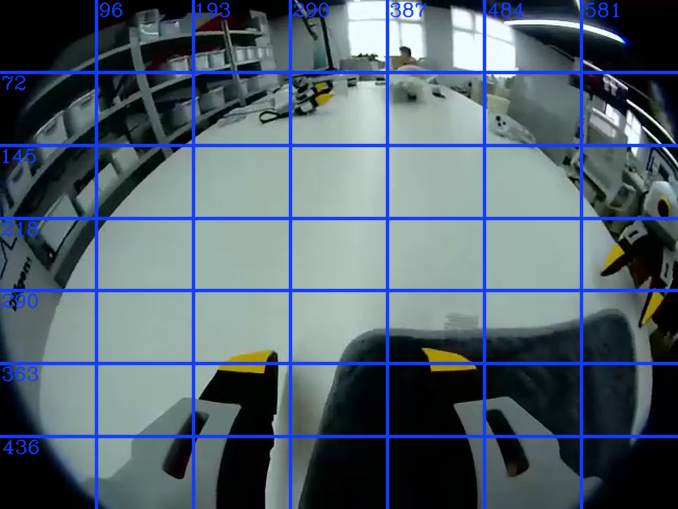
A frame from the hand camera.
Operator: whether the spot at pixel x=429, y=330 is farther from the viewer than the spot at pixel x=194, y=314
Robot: no
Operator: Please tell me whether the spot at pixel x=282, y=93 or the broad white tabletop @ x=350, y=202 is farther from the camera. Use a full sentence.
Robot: Of the spot at pixel x=282, y=93 and the broad white tabletop @ x=350, y=202, the one sitting further away is the spot at pixel x=282, y=93.
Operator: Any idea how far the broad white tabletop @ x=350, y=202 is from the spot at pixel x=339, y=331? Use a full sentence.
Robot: The spot at pixel x=339, y=331 lies at a distance from the broad white tabletop @ x=350, y=202 of about 15.2cm.
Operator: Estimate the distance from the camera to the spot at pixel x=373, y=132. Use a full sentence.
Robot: From the lens, the spot at pixel x=373, y=132 is about 40.7cm away.
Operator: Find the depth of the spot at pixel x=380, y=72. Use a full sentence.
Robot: In this image, the depth of the spot at pixel x=380, y=72 is roughly 210.6cm.
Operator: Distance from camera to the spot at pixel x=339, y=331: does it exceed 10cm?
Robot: yes
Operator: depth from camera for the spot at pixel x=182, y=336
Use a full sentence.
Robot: The spot at pixel x=182, y=336 has a depth from the camera of 15.7cm.
